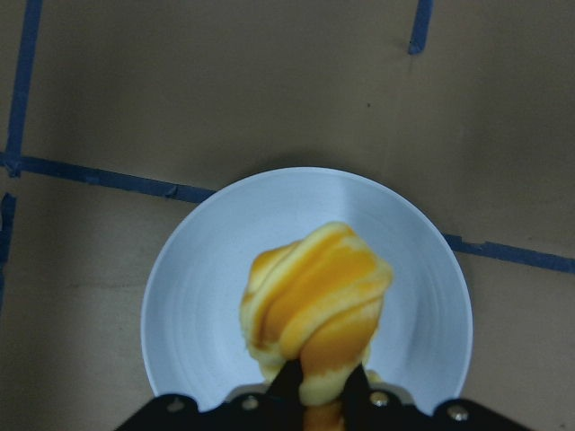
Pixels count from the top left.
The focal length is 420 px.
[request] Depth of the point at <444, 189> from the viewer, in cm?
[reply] Around 27.4 centimetres.
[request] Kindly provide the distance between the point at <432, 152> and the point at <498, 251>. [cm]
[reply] Around 8.0 centimetres.
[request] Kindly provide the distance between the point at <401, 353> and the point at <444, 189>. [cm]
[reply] Around 11.2 centimetres.
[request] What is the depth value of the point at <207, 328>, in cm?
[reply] Around 27.4 centimetres.
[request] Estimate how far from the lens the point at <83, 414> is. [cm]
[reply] Around 28.4 centimetres.
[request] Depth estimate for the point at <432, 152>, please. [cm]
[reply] Around 27.3 centimetres.
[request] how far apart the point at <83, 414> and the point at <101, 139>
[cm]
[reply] Around 18.7 centimetres.
